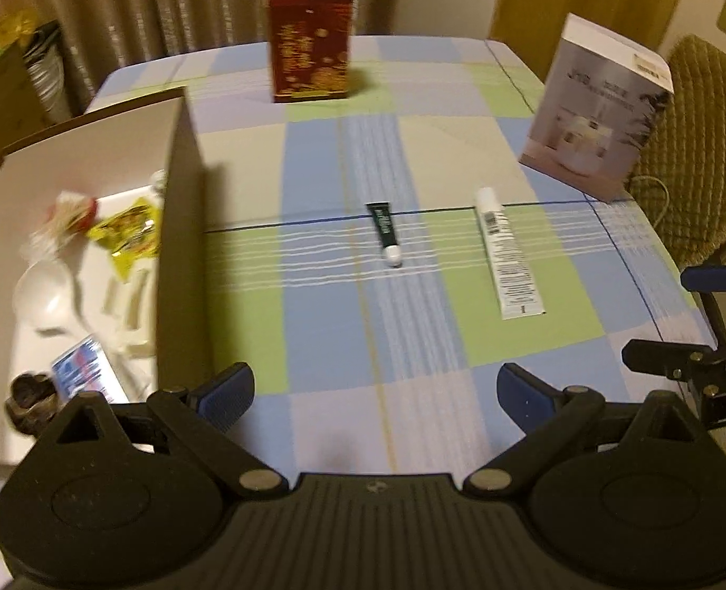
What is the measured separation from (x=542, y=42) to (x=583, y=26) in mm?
463

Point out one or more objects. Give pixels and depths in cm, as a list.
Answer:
- checked table (331,336): 33.2 cm

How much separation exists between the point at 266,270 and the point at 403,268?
5.08 inches

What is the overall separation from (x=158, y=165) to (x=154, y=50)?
128.0 centimetres

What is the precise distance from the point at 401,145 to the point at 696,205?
2.368 feet

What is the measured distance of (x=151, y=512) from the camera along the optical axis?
0.050 meters

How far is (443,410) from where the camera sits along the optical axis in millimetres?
300

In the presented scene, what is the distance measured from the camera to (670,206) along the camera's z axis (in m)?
0.712

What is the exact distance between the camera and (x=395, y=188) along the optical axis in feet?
1.400

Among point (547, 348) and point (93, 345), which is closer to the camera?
point (93, 345)

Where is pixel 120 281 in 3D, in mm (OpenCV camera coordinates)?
(-246, -10, 345)

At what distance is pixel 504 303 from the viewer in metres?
0.348

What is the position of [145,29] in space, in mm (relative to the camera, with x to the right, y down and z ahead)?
(-853, -996, 1084)

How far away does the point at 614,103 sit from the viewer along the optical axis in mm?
327

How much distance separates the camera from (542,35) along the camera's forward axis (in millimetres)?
656

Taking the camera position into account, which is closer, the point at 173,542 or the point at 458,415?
the point at 173,542

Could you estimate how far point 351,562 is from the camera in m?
0.046

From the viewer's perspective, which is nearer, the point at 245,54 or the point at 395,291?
the point at 395,291
